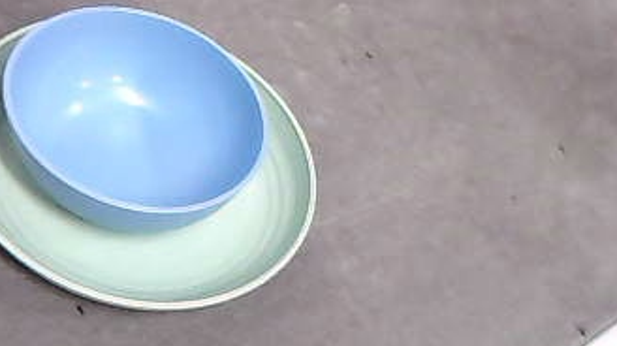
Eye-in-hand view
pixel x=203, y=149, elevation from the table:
1.7 centimetres
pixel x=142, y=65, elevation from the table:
2.6 centimetres
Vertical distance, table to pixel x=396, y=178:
0.0 centimetres
